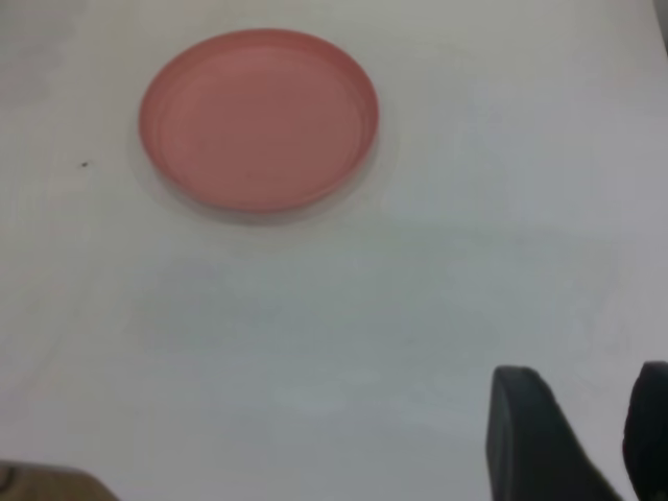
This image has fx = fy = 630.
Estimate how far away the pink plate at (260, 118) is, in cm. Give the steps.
Real size ≈ 20.4 cm
Opposite edges: (139, 121), (378, 121)
Apparent size = 378 - 139 = 239 px
Distance from the camera = focal length * real size / apparent size = 630 * 20.4 / 239 = 53.8 cm
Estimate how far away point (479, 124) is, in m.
0.561
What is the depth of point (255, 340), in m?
0.453
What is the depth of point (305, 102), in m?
0.568
